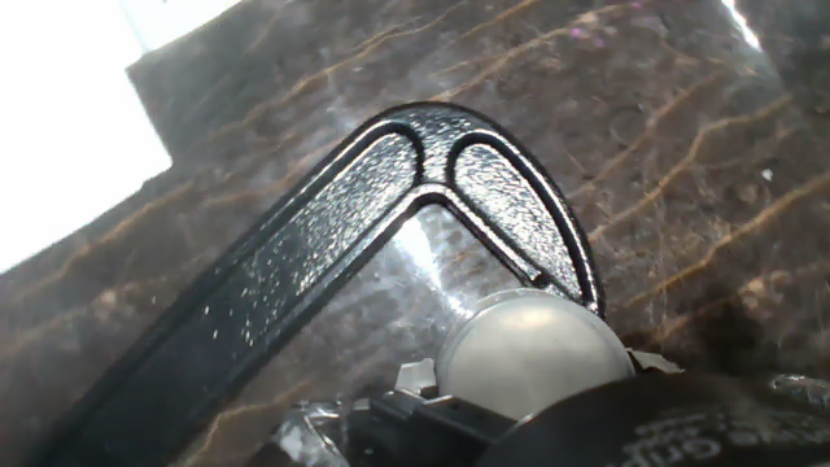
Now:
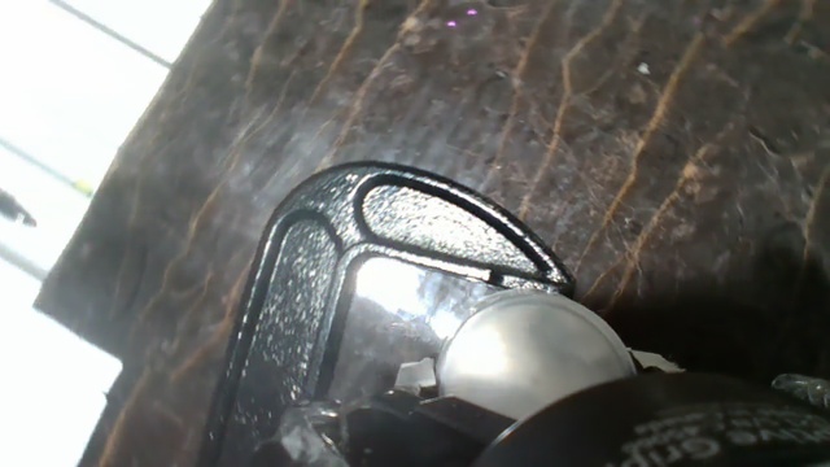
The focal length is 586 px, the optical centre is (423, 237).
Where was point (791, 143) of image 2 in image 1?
out of view
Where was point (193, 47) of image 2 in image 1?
out of view
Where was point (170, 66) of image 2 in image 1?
out of view
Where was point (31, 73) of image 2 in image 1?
out of view
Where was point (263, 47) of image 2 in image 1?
out of view
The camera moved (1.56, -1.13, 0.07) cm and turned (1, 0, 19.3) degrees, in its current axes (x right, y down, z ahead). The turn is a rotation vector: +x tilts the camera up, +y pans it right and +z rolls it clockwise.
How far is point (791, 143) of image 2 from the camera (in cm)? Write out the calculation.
Match in image 1: out of view, so can't triangulate
Depth by eye: about 26.7 cm
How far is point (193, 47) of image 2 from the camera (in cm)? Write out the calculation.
Match in image 1: out of view, so can't triangulate
Depth by eye: about 28.5 cm
